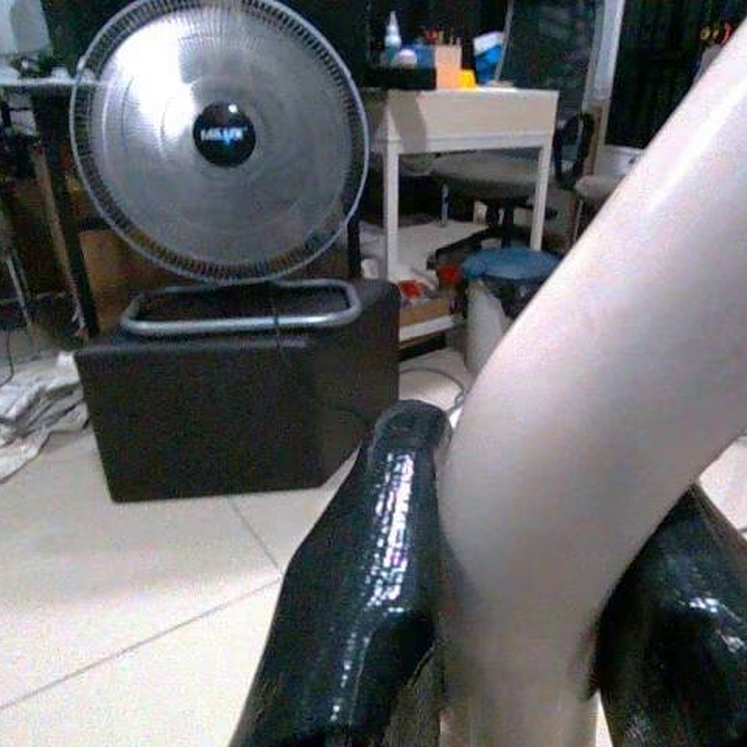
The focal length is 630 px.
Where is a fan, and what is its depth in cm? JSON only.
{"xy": [221, 131], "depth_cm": 90.6}
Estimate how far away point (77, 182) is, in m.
0.990
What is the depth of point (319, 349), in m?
0.991
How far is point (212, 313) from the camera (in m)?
1.012
